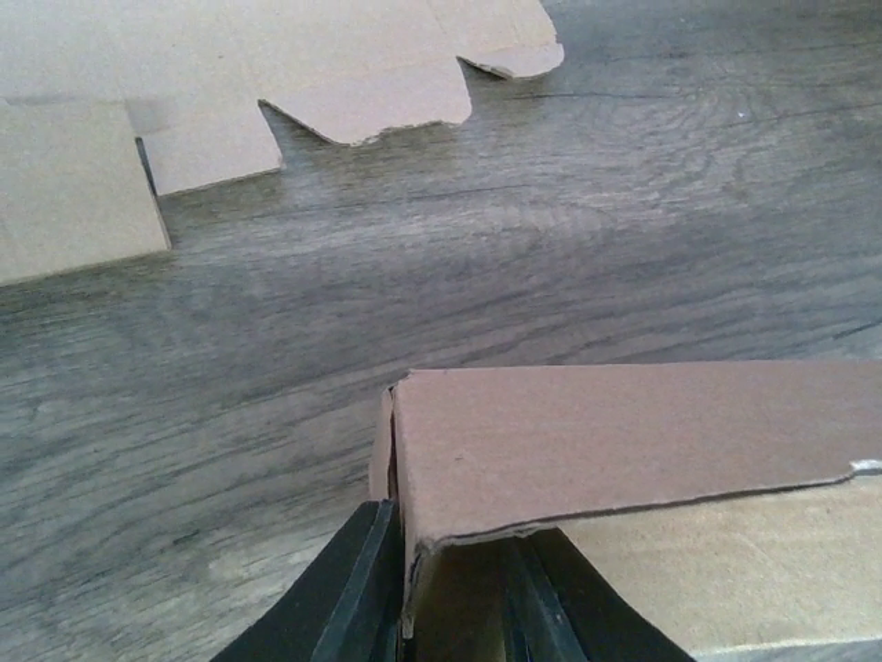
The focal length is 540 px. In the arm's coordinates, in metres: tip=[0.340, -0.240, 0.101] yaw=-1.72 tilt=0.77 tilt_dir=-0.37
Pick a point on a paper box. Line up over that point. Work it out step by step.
Paper box: pixel (714, 486)
Going straight down, the gripper lands at: (450, 532)
Gap right in the picture ≈ 0.039 m
Gap up in the picture ≈ 0.007 m
Picture right, in the arm's axes = (cos(yaw), sin(yaw)) = (cos(-1.72), sin(-1.72)) = (-0.149, -0.989)
Picture up, in the arm's axes = (-sin(yaw), cos(yaw)) = (0.989, -0.149)
Move = gap right · picture right + gap up · picture up = 0.039 · (-0.149, -0.989) + 0.007 · (0.989, -0.149) = (0.001, -0.040) m
Goal = tip + move = (0.340, -0.240) + (0.001, -0.040) = (0.341, -0.280) m
Length of the move = √(0.001² + (-0.040)²) = 0.040 m
Lined up before the move (within 0.02 m)? 0.040 ≥ 0.02, so no
